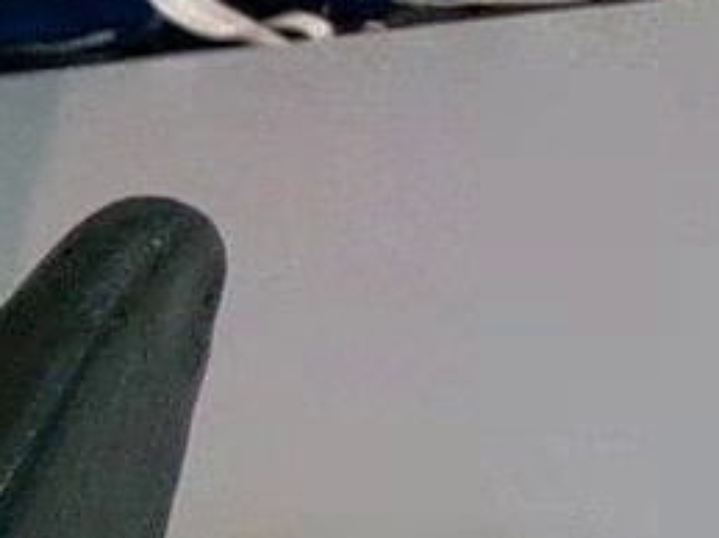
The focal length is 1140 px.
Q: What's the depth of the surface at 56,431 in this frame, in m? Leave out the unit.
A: 0.07
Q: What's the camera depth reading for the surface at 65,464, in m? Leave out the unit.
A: 0.07
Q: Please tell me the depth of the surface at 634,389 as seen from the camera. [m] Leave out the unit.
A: 0.34
